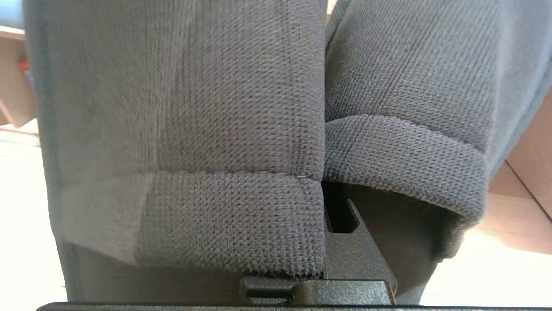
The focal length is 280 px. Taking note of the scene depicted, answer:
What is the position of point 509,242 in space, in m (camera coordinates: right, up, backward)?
(0.820, -0.310, -0.972)

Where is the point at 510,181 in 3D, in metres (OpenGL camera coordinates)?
(1.027, -0.117, -1.210)

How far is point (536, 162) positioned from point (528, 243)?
0.39m

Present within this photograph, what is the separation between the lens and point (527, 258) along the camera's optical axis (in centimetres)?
92.9

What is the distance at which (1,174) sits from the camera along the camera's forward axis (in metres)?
0.90

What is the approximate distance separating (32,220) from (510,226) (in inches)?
63.10

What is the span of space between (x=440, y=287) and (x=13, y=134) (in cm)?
149.0

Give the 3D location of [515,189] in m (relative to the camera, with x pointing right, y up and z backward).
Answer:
(1.018, -0.148, -1.172)

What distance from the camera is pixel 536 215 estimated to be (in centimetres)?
108.1

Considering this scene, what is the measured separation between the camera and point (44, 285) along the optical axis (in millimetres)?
683

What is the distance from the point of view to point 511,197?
1139 mm

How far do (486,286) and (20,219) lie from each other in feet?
4.61

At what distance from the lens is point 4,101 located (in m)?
0.89

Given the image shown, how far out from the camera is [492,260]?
2.976 ft

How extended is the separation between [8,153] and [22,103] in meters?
0.18

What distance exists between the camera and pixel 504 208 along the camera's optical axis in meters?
1.09

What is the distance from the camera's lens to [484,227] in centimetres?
100.5
